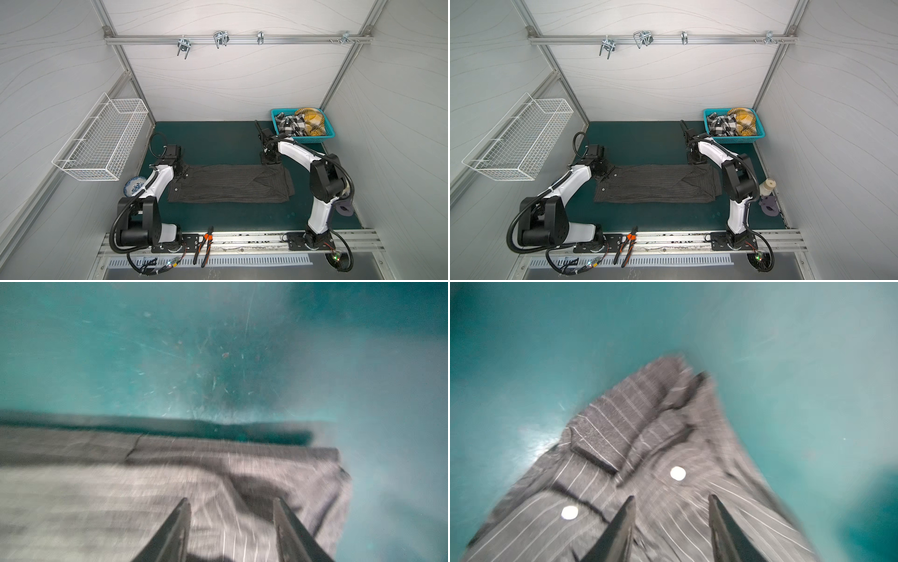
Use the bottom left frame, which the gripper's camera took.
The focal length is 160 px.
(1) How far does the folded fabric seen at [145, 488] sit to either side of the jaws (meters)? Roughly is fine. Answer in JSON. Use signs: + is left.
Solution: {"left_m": 0.07}
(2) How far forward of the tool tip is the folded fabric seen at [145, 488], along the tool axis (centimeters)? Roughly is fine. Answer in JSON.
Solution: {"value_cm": 3}
